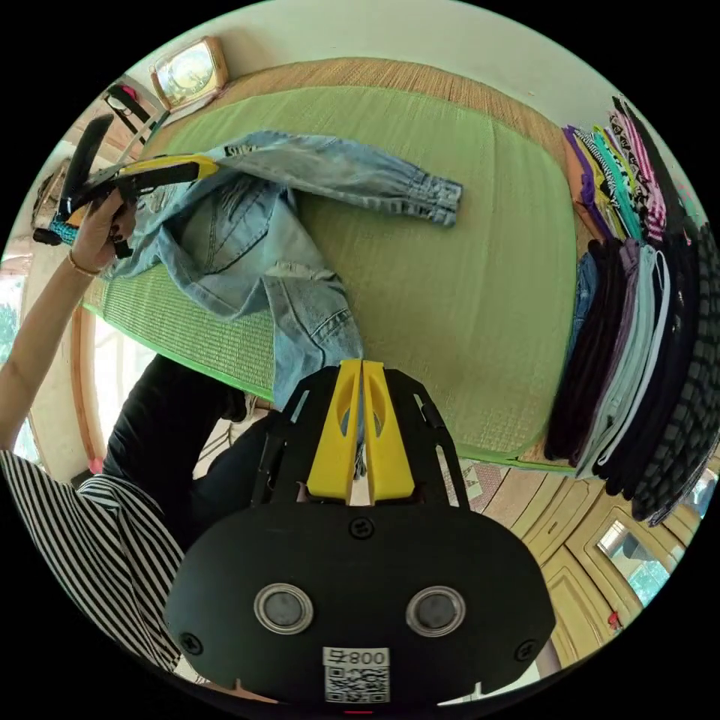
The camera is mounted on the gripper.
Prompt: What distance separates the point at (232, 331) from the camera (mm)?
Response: 216 millimetres, roughly.

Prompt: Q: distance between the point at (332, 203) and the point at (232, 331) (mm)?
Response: approx 192 millimetres

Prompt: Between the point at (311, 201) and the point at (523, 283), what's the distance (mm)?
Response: Roughly 278 millimetres.

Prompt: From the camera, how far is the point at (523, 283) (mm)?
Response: 202 millimetres, roughly.

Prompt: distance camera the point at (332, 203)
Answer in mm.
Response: The depth is 204 millimetres.

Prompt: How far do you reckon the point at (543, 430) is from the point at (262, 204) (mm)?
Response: About 479 millimetres.

